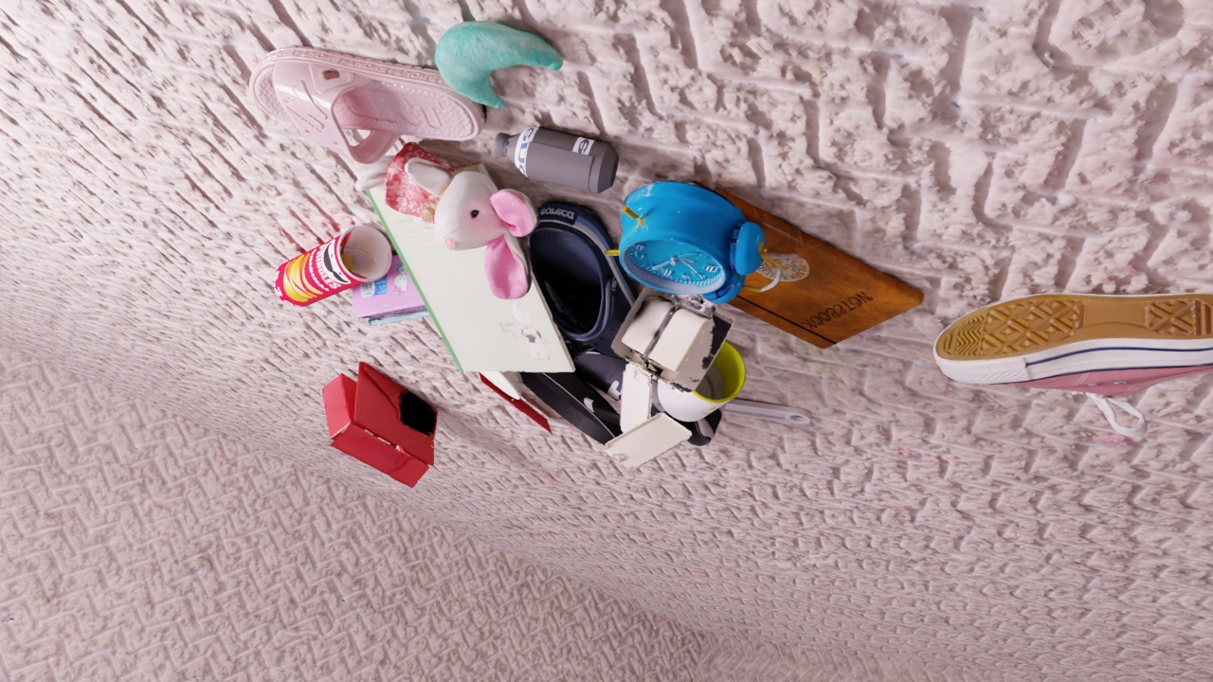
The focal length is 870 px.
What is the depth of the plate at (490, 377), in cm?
118.9
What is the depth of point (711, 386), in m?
1.046
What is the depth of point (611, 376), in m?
1.125
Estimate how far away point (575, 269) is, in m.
0.913
